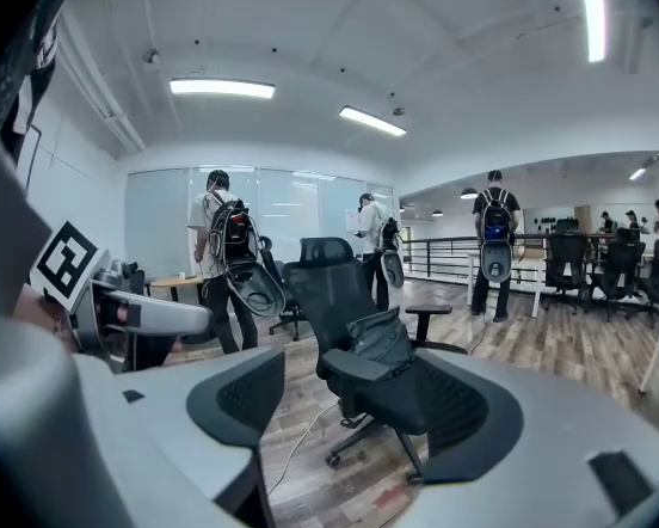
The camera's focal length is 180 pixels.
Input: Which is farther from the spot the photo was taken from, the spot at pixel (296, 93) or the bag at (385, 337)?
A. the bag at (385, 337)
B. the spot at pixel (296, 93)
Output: B
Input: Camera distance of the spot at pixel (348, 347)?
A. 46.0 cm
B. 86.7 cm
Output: B
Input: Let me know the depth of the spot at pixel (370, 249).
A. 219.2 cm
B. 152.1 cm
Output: A
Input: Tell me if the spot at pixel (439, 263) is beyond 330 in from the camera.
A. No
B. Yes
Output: A
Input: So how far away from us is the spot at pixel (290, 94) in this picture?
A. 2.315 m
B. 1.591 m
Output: A
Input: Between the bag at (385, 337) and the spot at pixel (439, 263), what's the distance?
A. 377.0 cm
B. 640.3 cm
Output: A
